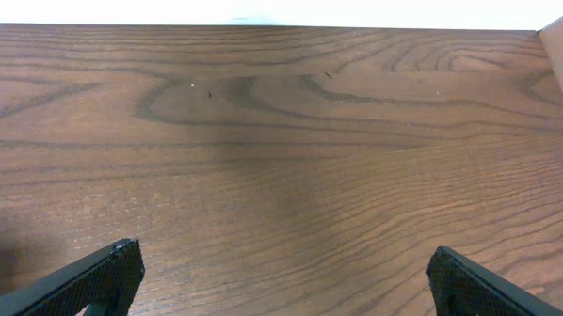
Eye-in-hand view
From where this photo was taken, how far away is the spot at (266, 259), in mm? 276 millimetres.
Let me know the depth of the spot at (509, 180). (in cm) 36.6 centimetres.
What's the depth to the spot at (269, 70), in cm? 32.7 centimetres.
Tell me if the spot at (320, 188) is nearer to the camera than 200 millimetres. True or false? False.
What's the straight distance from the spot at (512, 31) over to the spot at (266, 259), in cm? 47.5 centimetres.
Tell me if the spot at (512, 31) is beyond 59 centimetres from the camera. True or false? False.
